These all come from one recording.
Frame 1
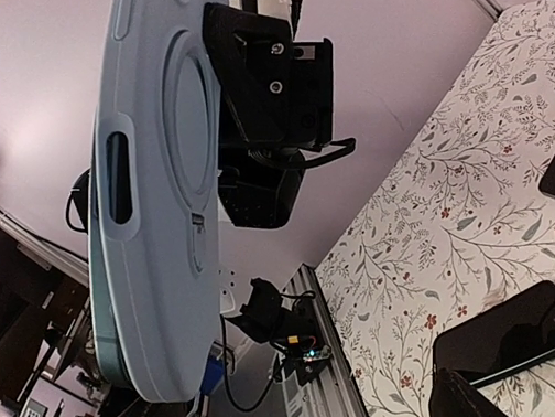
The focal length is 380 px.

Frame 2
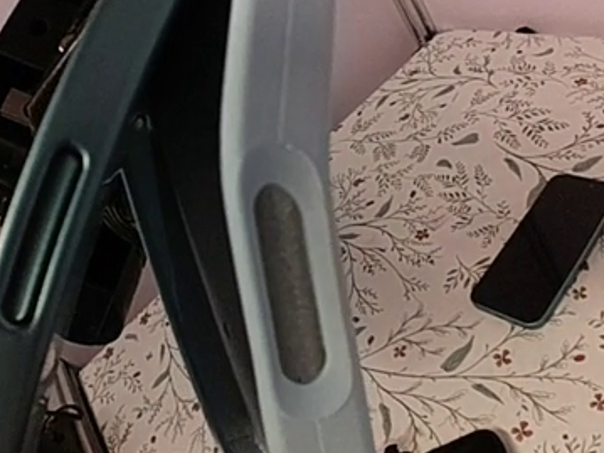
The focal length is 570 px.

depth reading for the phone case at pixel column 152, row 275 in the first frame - 84 mm
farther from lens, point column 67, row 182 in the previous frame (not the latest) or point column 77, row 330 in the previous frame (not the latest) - point column 77, row 330 in the previous frame (not the latest)
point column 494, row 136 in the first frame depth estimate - 469 mm
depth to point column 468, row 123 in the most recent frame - 610 mm
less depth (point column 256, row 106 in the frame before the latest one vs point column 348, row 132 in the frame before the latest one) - point column 256, row 106 in the frame before the latest one
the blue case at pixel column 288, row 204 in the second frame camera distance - 56 mm
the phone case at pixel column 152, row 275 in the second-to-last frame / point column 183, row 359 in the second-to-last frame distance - 25 mm
